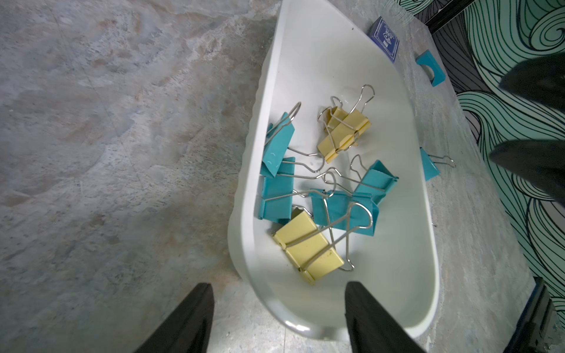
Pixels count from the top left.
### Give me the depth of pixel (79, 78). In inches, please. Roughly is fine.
The depth is 5 in.

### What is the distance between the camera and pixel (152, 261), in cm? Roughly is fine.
Looks like 12 cm.

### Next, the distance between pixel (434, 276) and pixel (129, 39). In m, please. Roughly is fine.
roughly 0.28 m

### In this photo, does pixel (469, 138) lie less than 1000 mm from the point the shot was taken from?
yes

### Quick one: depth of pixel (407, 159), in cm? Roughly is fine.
I'd estimate 19 cm.

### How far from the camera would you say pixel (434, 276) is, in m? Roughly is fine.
Estimated at 0.14 m.

